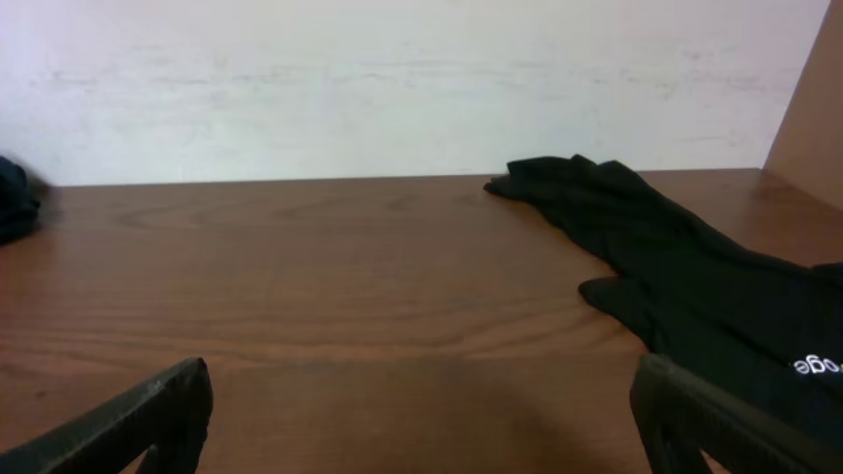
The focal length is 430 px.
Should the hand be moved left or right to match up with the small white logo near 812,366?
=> right
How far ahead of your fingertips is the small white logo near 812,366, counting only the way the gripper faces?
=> 0.167m
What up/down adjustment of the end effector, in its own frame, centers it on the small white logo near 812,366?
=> down 0.141m
